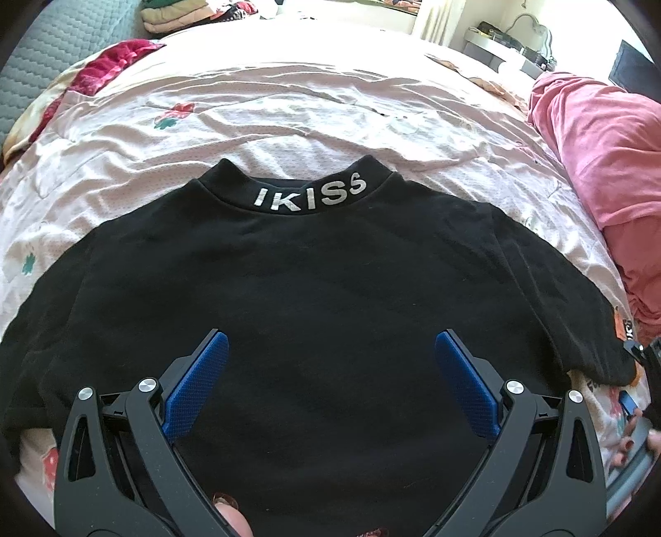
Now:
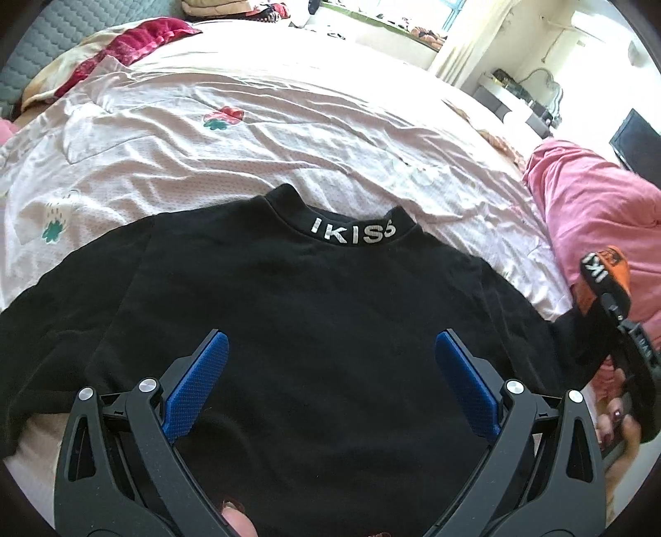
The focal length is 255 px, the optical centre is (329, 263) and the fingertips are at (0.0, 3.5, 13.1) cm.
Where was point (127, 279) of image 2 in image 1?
[75, 294]
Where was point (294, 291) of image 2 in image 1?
[241, 276]
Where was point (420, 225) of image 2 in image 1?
[400, 173]
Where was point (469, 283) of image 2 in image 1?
[477, 235]
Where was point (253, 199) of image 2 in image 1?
[187, 184]
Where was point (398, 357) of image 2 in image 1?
[380, 350]
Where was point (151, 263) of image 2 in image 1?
[95, 273]
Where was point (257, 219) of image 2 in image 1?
[193, 205]
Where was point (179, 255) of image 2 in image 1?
[117, 260]
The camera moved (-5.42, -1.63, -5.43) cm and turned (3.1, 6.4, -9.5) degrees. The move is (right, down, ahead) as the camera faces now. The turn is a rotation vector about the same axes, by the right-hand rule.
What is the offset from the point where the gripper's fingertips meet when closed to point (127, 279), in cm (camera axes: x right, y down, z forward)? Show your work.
Match in image 1: (75, 294)
Lens distortion: too large to triangulate
Depth by eye ≈ 15.2 cm
Right of the camera ≈ -15.7 cm
Down from the camera ≈ 1.2 cm
Offset = (right, down, depth) - fingertips = (-15.7, 1.2, 15.2) - (0.0, 3.5, 13.1) = (-15.7, -2.3, 2.1) cm
Would closing now pinch that exact spot? no
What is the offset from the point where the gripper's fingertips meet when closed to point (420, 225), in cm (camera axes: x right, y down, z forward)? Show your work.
Match in image 1: (400, 173)
Lens distortion: small
With the camera's turn undone = (400, 173) rotated by (-3.1, -6.4, 9.5) degrees = (381, 200)
Shift in x = 381 - 420 = -39 px
Pixels from centre = 381 - 329 = 52 px
Depth = (focal length · move right - pixels from centre · move ahead) / shift = (255 · (-5.42) - 52 · (-5.43)) / (-39) = (-1382.1 - (-282.36)) / (-39) = -1099.74 / (-39) = 28.2 cm
Right of the camera ≈ 10.5 cm
Down from the camera ≈ -4.5 cm
Offset = (right, down, depth) - fingertips = (10.5, -4.5, 28.2) - (0.0, 3.5, 13.1) = (10.5, -8.0, 15.1) cm
Would closing now pinch that exact spot? no
